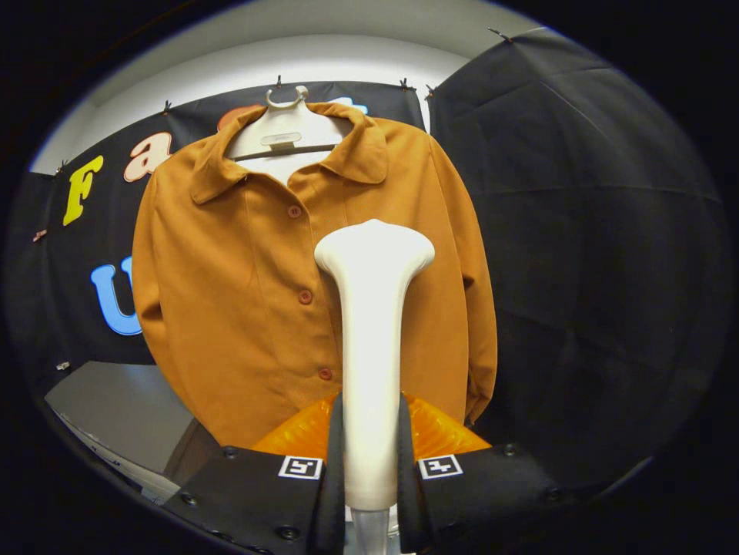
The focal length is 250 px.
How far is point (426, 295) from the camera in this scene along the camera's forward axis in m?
0.280

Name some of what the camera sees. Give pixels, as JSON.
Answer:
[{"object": "white hanger", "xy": [286, 123]}]

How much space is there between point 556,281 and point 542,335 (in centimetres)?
17.0

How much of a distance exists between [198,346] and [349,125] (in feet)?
1.164

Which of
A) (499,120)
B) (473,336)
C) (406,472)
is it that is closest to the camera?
(406,472)

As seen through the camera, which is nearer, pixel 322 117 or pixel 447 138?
pixel 322 117

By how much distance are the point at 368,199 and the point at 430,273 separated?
0.117 m

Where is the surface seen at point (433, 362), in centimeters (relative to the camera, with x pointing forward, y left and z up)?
(28.2, -7.7, -11.8)

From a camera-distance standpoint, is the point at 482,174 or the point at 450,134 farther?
the point at 450,134

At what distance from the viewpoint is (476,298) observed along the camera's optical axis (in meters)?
0.300

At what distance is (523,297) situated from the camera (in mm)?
602

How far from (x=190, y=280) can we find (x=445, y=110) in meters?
1.109

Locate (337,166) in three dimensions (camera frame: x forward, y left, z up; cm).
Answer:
(24.4, 3.4, 13.7)

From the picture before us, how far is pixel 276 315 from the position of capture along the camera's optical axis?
25.0cm

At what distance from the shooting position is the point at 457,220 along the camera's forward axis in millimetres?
298

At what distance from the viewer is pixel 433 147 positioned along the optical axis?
0.975 ft

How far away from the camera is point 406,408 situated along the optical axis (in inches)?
4.36

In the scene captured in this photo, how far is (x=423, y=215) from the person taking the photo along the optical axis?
279 mm
